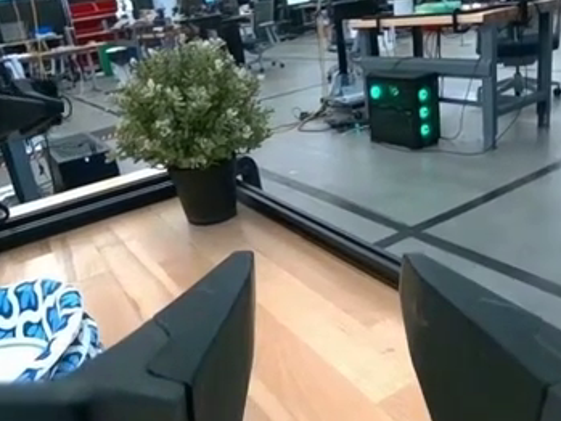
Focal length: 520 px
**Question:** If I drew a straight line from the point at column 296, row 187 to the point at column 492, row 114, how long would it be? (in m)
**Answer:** 1.39 m

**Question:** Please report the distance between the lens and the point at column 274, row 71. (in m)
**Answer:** 5.65 m

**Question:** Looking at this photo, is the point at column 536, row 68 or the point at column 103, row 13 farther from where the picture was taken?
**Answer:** the point at column 103, row 13

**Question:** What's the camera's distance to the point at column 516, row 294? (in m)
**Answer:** 1.93 m

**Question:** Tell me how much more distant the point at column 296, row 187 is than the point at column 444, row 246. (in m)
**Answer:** 1.00 m

